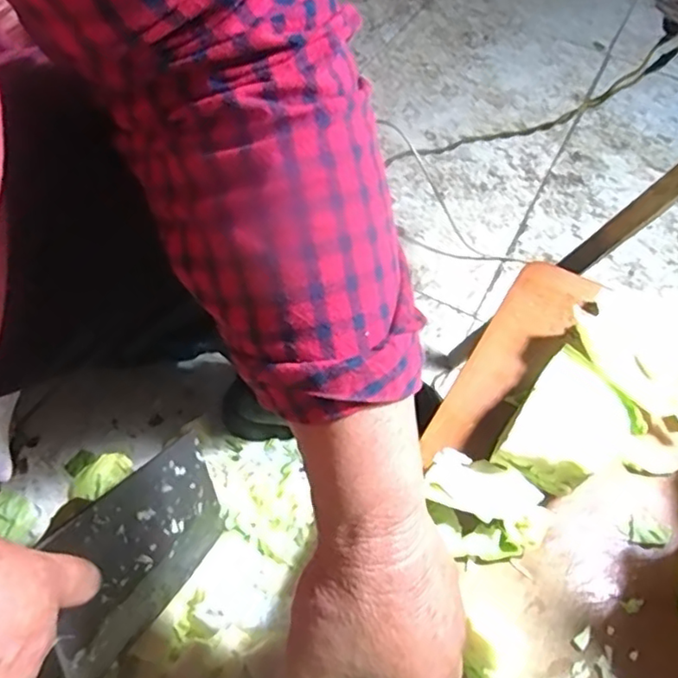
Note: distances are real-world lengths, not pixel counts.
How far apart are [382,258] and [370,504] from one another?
100 mm

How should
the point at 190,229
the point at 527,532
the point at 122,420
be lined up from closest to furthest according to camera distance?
1. the point at 190,229
2. the point at 527,532
3. the point at 122,420

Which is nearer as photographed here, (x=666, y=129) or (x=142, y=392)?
(x=142, y=392)

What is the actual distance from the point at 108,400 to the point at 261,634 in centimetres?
39.7

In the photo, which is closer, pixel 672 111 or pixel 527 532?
pixel 527 532

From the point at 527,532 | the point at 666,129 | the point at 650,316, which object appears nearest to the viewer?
the point at 527,532

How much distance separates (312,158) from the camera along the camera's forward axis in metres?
0.222

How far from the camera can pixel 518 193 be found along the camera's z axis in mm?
958

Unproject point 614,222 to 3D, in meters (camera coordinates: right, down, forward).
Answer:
(0.227, -0.096, 0.503)

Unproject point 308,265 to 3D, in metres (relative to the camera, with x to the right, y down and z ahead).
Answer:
(-0.012, -0.028, 0.230)

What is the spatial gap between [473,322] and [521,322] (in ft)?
1.032

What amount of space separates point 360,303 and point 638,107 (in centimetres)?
108.3

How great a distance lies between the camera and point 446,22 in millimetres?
1176

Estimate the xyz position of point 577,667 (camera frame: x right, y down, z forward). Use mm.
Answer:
(133, 183, 340)

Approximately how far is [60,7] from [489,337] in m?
0.376

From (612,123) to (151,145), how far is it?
1026 millimetres

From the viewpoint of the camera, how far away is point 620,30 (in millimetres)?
1223

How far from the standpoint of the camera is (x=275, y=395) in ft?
0.839

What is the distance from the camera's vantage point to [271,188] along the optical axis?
0.727ft

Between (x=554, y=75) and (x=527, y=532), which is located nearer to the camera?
(x=527, y=532)

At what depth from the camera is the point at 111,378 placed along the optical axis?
0.734 m

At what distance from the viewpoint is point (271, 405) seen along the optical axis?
266mm

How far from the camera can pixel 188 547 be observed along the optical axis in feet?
1.421
